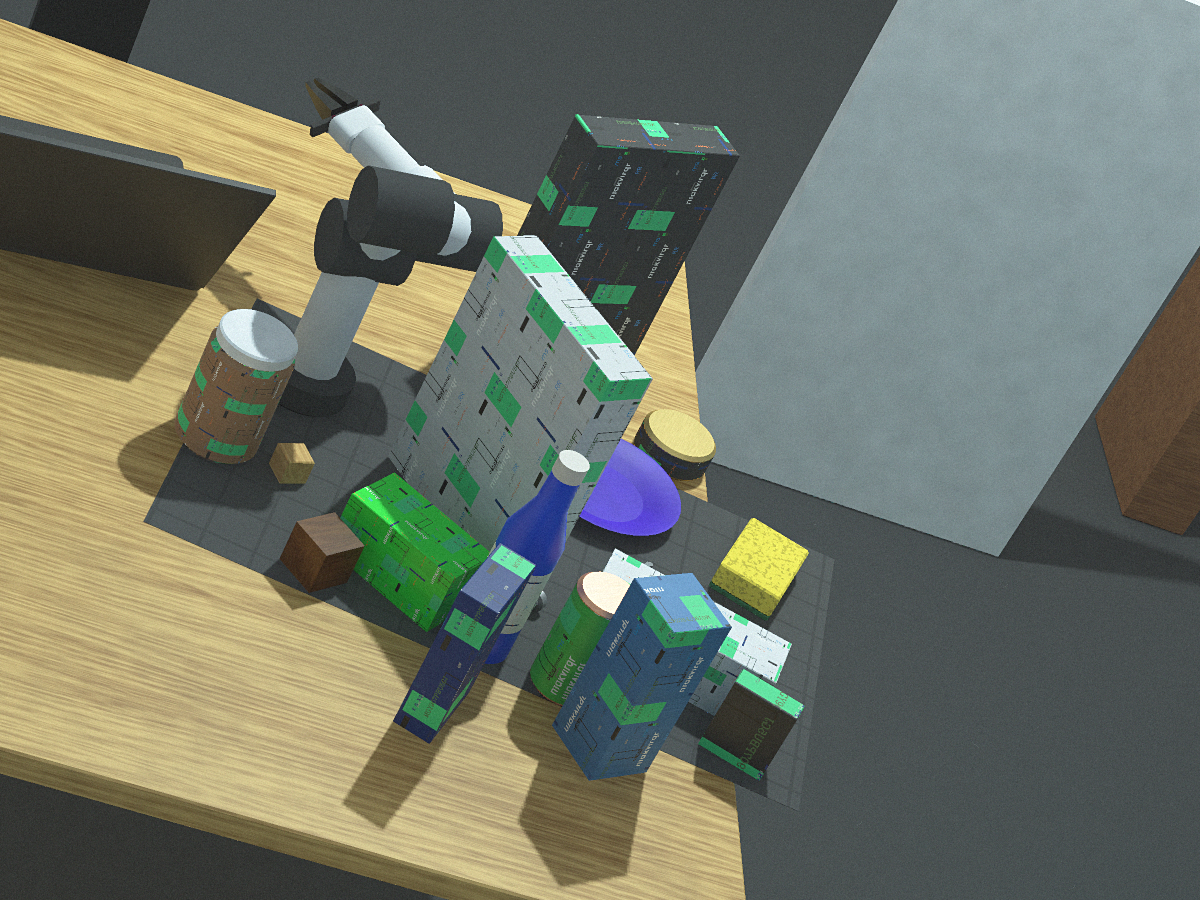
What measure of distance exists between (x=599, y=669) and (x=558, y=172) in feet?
2.043

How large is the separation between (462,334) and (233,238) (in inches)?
10.69

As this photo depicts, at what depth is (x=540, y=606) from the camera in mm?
2818

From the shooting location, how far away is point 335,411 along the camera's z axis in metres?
2.936

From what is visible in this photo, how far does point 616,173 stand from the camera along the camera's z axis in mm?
3015

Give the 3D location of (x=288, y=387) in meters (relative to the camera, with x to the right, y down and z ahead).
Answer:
(-0.311, -0.062, 2.901)

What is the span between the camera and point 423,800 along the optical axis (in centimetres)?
255.4

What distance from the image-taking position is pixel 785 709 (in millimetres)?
2728

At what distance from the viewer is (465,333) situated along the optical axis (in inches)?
110.88

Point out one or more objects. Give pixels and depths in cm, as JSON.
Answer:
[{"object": "jar", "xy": [236, 386], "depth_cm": 274.4}]

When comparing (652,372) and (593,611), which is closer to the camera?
(593,611)

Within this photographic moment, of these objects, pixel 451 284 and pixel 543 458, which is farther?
pixel 451 284

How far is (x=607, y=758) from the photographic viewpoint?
2654 millimetres

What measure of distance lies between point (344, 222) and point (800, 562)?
606 mm

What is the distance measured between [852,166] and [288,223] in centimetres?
121.1

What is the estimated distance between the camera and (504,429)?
2781 mm

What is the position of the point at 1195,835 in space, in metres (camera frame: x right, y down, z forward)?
(0.868, 0.562, 4.235)

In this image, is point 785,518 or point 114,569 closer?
point 114,569
